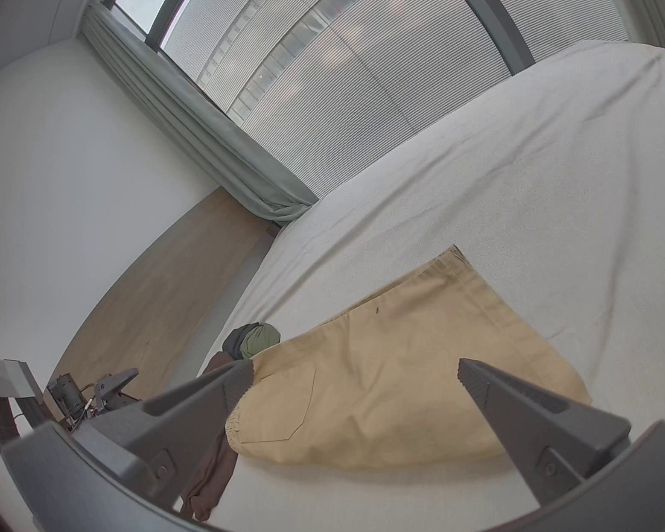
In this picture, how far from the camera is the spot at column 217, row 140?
40.9 inches

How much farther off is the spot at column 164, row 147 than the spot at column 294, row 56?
9.4 inches

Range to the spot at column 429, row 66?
28.6 inches

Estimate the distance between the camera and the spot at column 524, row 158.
10.7 inches

